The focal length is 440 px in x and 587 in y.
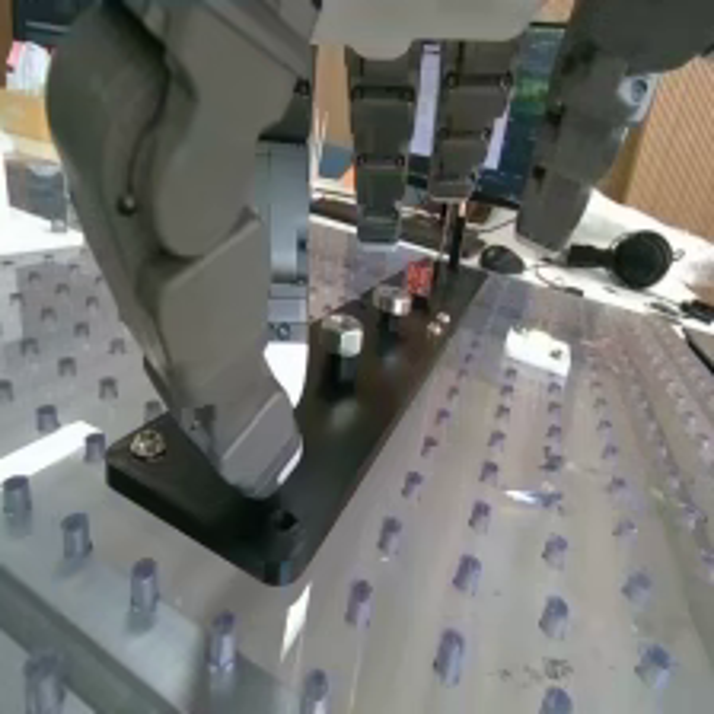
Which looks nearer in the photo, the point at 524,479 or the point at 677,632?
the point at 677,632

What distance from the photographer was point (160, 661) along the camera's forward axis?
92 millimetres

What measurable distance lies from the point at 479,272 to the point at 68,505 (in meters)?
0.387

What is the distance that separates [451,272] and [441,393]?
21.6cm

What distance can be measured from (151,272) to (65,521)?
0.080 m

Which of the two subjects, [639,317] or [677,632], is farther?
[639,317]

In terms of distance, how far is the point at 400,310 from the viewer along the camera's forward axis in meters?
0.251

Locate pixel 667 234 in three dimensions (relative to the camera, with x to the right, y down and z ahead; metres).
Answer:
(0.709, -0.212, 1.002)

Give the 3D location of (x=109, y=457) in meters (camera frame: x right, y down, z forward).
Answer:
(-0.075, 0.023, 0.129)

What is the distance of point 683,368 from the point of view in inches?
12.49

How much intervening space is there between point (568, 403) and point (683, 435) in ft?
0.190

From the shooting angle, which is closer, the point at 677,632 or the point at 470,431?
the point at 677,632

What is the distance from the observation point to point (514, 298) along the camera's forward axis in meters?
0.405

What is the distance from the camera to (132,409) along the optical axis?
0.165 metres

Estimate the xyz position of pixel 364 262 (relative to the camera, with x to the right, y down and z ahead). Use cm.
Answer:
(0.3, -6.7, 42.0)

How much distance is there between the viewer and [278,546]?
113mm

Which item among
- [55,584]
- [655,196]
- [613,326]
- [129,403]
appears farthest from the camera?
[655,196]

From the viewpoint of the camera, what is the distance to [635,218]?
1016 millimetres

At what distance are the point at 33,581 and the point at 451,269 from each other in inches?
14.91

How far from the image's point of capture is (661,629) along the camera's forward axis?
121 millimetres

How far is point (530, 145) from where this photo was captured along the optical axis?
1.012 m

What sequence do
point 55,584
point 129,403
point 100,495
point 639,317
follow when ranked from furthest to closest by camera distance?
point 639,317, point 129,403, point 100,495, point 55,584

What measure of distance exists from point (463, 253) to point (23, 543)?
2.893 ft
